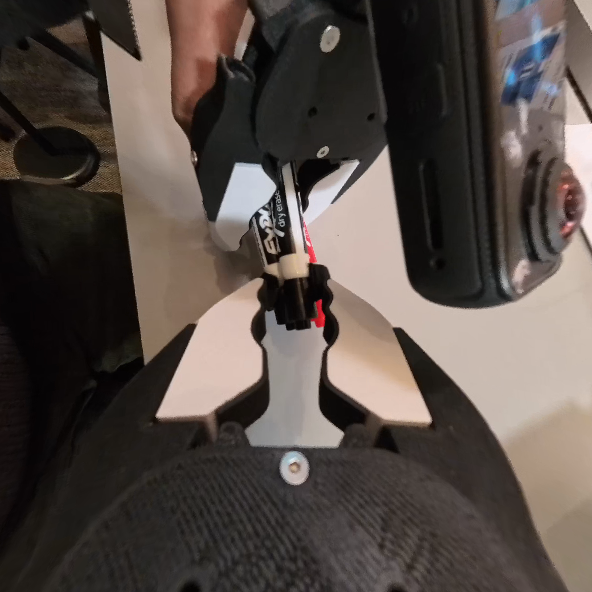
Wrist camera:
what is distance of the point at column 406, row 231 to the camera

0.064 m.

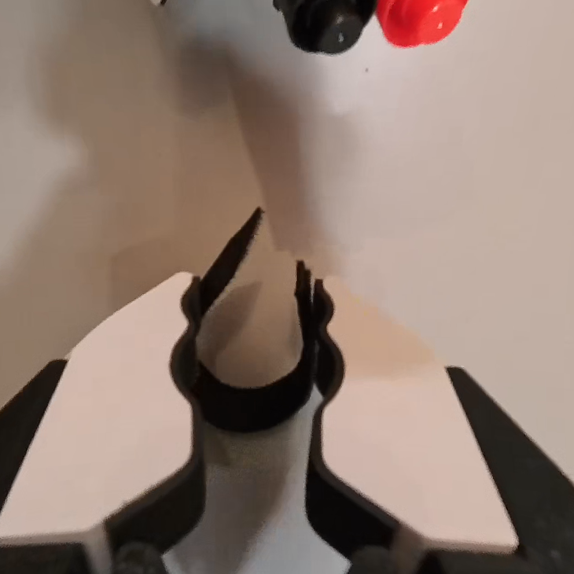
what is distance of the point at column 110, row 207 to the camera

0.180 m.

